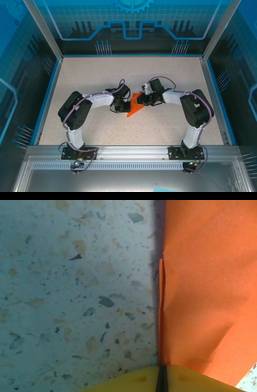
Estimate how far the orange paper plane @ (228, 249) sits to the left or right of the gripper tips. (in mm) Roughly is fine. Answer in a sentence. It's 22 millimeters to the right.
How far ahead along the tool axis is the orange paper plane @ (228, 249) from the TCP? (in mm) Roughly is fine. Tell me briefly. 12 millimeters forward.
